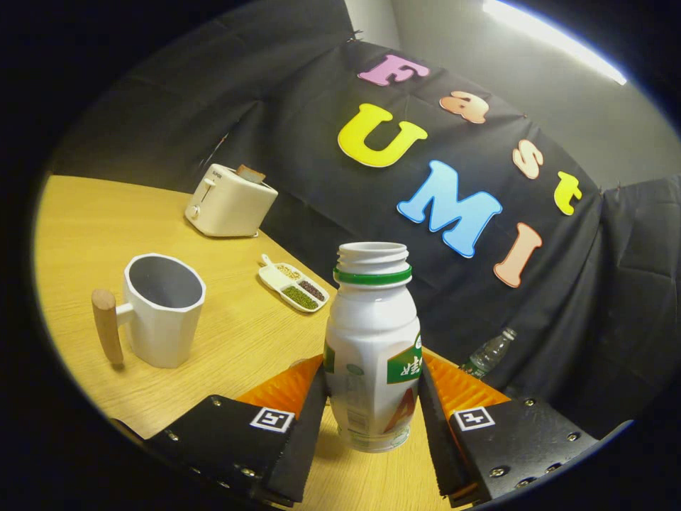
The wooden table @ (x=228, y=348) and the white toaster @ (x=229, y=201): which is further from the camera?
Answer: the white toaster
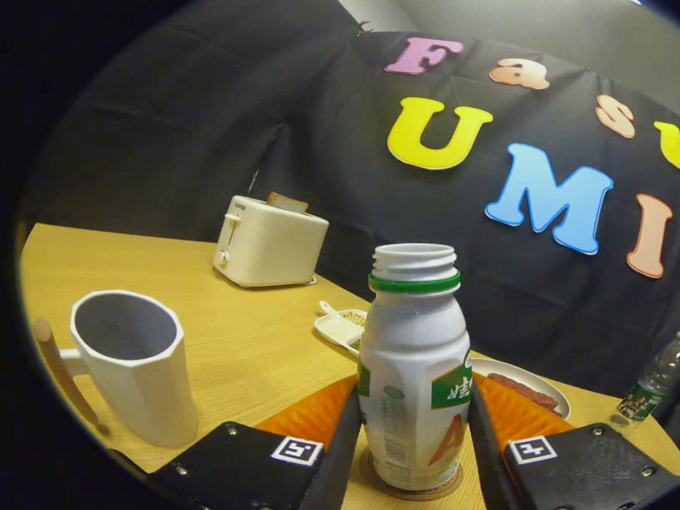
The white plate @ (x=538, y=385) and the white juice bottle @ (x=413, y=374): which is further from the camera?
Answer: the white plate
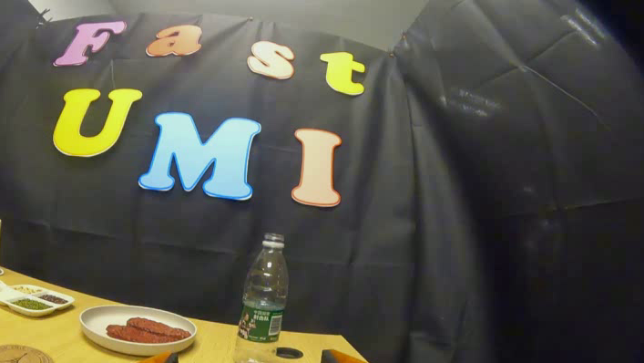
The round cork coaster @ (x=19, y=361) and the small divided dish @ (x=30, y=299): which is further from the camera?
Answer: the small divided dish
